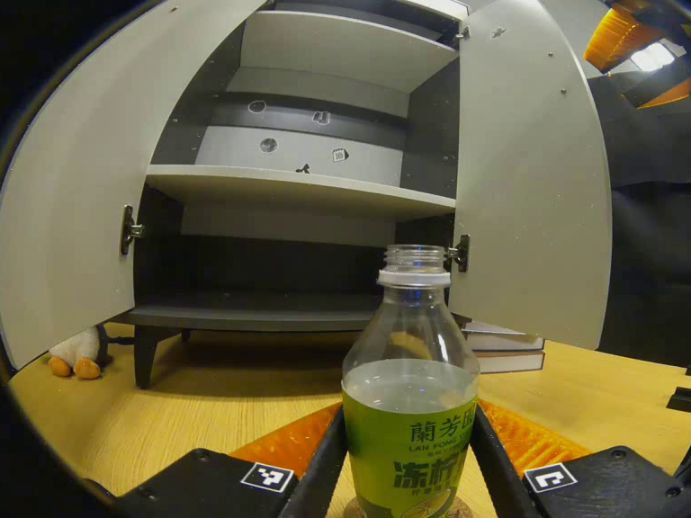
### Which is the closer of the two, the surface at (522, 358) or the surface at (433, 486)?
The surface at (433, 486).

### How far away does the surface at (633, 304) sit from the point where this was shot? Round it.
68cm.

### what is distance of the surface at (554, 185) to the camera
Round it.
25cm.

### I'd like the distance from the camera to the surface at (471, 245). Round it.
38cm.

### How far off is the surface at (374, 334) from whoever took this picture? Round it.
11cm.

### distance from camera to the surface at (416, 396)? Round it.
9cm.

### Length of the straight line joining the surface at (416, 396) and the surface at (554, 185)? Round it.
30cm.

